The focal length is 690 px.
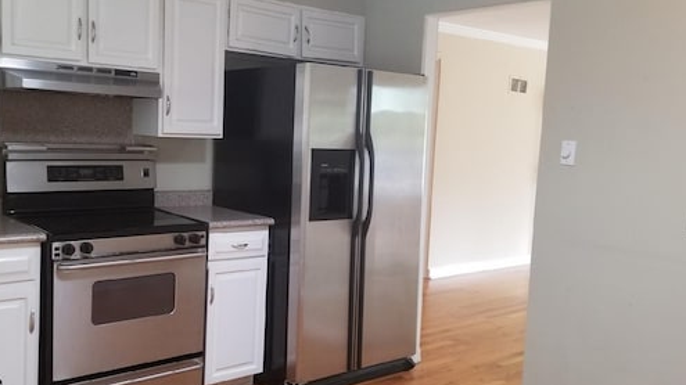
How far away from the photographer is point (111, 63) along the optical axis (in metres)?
3.19

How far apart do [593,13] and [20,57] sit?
2.55 m

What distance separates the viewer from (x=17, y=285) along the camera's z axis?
2731mm

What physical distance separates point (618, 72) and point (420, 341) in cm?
220

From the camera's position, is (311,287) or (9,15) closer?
(9,15)

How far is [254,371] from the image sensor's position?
358 cm

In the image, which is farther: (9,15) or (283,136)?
(283,136)

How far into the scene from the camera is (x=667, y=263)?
295 centimetres

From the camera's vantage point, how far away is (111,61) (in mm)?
3190

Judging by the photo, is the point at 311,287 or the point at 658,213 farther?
the point at 311,287

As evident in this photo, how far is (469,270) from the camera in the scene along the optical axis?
6917mm

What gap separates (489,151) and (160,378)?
4673 millimetres

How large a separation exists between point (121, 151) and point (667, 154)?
101 inches

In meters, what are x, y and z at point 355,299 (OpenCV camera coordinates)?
(0.07, 0.58, 3.70)

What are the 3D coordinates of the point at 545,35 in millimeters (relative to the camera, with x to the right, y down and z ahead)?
(1954, -1521, 6762)

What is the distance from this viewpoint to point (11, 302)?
8.93 ft

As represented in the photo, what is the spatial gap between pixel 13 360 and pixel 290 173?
1.51m

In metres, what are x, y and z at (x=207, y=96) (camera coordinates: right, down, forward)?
(-0.70, -0.49, 3.52)

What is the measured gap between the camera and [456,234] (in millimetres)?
6787

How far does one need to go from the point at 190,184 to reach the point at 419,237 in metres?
1.34

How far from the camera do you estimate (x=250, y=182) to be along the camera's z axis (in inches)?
146
